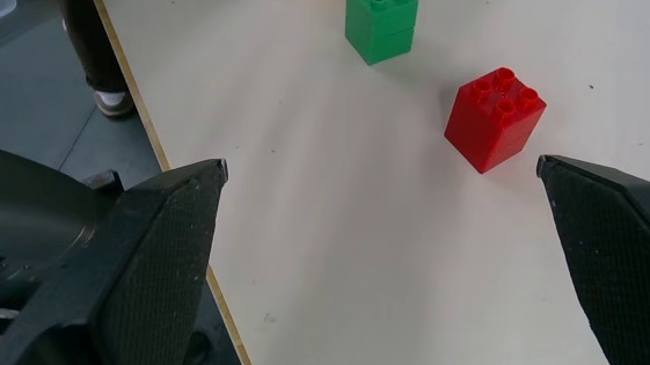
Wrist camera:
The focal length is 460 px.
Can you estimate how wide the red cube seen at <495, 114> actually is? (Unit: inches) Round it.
It's about 2 inches across.
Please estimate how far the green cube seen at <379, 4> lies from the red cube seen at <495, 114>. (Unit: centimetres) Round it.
Just about 9 centimetres.
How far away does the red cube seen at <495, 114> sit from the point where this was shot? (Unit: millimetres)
209 millimetres from the camera.
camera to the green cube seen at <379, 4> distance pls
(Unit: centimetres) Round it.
Depth: 25 centimetres.
